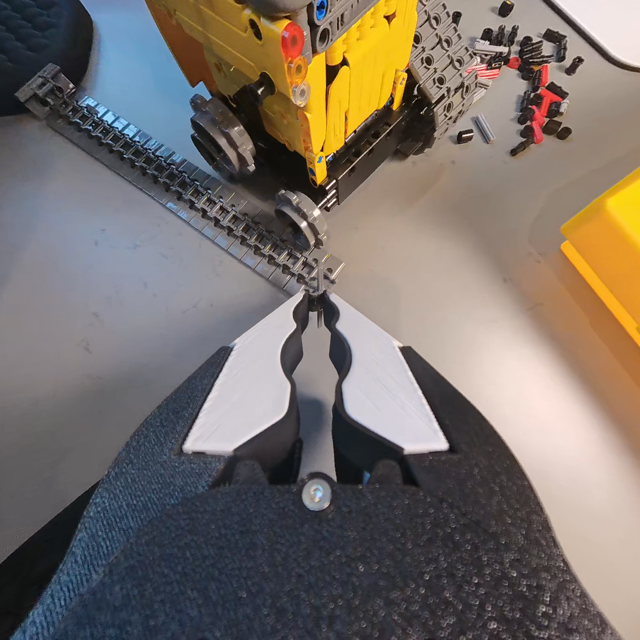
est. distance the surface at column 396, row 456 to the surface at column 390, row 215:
163 millimetres.
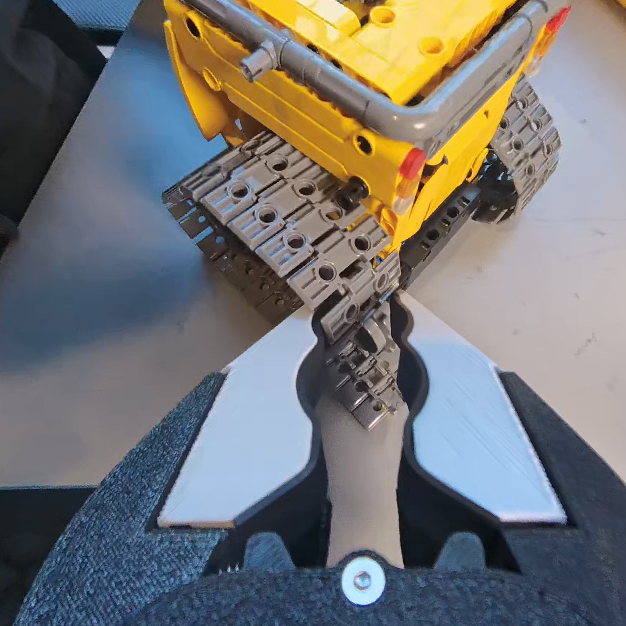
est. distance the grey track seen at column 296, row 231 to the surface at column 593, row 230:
184 millimetres.
